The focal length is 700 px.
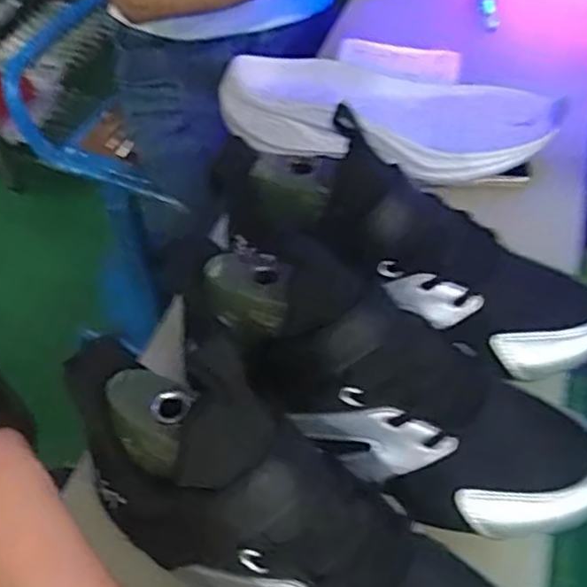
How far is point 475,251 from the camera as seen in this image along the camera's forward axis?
1.278 ft

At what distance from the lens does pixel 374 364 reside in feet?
1.04

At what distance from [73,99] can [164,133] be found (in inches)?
38.68

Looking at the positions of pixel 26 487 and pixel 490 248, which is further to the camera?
pixel 490 248

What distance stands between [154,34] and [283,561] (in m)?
0.69

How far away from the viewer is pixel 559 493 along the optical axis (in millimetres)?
312

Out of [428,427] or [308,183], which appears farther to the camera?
[308,183]

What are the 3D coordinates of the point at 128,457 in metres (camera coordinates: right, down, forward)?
(-0.071, 0.071, 0.297)

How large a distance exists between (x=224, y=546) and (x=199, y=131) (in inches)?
25.73

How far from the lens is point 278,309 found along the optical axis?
0.33m

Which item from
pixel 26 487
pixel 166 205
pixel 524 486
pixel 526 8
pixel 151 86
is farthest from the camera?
pixel 166 205

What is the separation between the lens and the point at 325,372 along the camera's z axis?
320 millimetres

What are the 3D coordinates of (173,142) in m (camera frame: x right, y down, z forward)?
(-0.150, -0.187, 0.879)

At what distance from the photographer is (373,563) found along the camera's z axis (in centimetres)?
26.7

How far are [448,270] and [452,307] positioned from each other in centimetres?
2.0

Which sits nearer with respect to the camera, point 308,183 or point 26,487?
point 26,487

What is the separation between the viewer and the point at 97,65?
1.75 m

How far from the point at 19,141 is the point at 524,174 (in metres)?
1.37

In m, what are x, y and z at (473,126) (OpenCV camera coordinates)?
(0.130, -0.121, 0.522)

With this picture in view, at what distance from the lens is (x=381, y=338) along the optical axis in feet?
1.06

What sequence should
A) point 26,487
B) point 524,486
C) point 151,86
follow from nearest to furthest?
point 26,487 < point 524,486 < point 151,86

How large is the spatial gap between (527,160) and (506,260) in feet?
0.39

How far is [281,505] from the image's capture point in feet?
0.85
